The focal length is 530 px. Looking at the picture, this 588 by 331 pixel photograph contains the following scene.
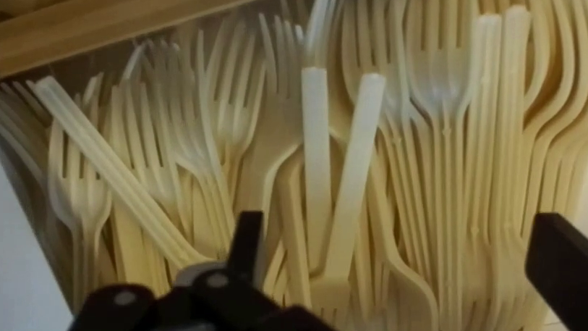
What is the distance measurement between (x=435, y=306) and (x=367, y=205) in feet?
0.178

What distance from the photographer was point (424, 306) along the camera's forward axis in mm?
231

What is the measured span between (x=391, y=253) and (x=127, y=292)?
5.49 inches

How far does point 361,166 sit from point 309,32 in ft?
0.184

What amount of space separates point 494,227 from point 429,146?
0.045 m

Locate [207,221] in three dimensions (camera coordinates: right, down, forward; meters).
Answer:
(-0.039, 0.025, 0.236)

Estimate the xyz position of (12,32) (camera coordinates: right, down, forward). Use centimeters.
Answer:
(-9.0, -4.2, 17.1)

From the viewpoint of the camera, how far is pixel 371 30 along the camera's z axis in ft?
0.642

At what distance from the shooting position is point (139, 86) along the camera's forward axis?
0.217 metres

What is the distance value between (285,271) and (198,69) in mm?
99

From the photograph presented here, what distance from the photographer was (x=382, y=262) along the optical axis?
0.783 feet

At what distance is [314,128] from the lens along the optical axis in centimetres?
20.5

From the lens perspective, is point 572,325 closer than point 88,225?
Yes

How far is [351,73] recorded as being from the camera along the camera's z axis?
202 mm

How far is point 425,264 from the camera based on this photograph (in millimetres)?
230

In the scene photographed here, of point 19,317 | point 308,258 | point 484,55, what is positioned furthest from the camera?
point 308,258

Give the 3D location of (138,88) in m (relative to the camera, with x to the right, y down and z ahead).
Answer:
(-0.063, -0.031, 0.217)

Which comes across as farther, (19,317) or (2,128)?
(2,128)

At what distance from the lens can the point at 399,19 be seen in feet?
0.626

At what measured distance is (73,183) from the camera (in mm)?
216

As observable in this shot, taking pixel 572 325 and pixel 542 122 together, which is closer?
pixel 572 325

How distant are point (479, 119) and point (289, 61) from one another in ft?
0.251

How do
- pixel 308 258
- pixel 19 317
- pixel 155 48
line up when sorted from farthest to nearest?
pixel 308 258
pixel 155 48
pixel 19 317
